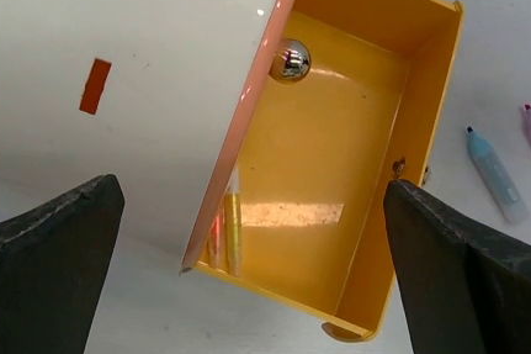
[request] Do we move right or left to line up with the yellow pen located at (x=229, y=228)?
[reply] Left.
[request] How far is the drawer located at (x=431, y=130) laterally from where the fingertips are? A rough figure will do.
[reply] 11 centimetres to the right.
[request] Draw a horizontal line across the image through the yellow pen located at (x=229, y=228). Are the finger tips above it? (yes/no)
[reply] Yes.
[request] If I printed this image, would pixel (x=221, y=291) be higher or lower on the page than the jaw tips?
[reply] Pixel (x=221, y=291) is lower in the image.
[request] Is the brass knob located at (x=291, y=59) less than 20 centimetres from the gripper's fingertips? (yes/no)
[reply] yes
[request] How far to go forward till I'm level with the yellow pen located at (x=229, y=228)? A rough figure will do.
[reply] I'd say 7 centimetres.
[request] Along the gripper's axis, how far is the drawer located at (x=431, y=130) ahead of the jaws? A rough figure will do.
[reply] Approximately 11 centimetres.
